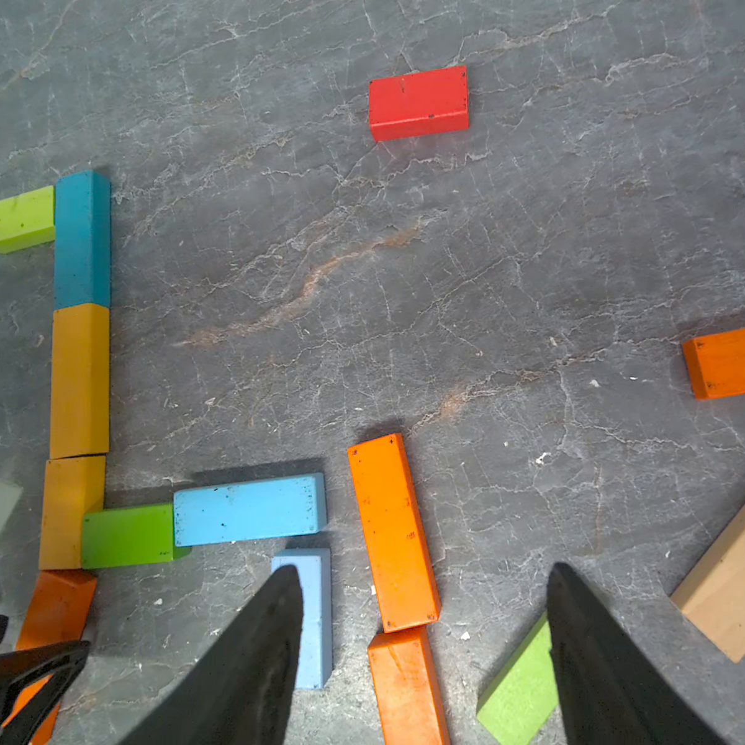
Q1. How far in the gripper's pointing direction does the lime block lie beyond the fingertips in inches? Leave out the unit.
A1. 9.4

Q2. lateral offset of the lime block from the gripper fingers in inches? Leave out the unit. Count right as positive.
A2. -11.4

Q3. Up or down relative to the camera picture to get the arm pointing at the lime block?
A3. up

